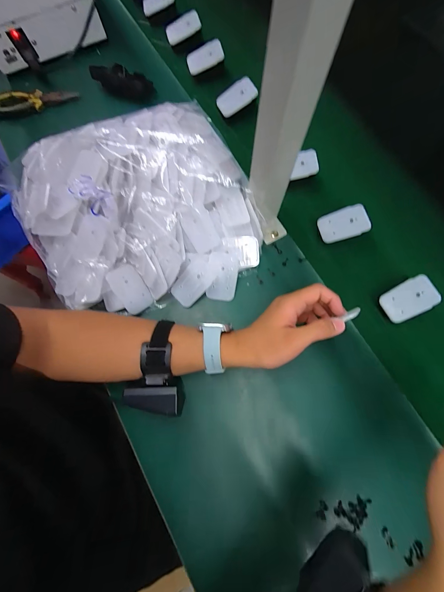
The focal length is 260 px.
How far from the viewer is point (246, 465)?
0.35 metres

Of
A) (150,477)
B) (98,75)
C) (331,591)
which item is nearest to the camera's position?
(331,591)

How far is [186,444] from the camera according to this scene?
0.36 meters

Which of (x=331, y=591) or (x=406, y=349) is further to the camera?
(x=406, y=349)

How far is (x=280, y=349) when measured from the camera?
0.29 metres

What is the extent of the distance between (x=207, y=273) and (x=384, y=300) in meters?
0.26

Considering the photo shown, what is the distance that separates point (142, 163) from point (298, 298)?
0.28 metres

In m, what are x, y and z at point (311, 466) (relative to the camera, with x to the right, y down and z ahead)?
(0.120, 0.228, 0.357)

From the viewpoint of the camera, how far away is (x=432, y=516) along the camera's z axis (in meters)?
0.20

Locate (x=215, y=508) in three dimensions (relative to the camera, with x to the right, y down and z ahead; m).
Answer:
(-0.008, 0.265, 0.335)

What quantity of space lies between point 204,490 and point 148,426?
0.351 ft

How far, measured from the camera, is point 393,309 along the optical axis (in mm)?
369

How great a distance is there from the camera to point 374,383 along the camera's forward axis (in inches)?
15.06

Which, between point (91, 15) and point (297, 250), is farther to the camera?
point (91, 15)

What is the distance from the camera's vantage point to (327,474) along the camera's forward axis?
350 mm

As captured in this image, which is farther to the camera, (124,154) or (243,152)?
(243,152)

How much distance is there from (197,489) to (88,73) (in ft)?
2.33

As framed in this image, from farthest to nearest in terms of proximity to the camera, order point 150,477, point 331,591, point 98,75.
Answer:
1. point 98,75
2. point 150,477
3. point 331,591

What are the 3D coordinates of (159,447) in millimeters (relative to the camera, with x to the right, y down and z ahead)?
(-83, 200, 353)

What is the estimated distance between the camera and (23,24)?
1.486ft

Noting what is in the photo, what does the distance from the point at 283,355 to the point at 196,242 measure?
0.20 m

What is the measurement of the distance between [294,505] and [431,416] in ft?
0.70

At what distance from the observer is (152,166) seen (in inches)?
14.11
